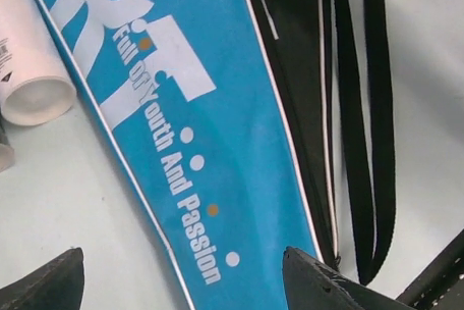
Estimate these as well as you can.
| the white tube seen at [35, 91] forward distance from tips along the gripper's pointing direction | 20.3 cm |
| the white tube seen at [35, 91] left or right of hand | Left |
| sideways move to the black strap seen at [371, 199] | Right 16.3 cm |
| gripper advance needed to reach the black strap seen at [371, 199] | 13.8 cm |
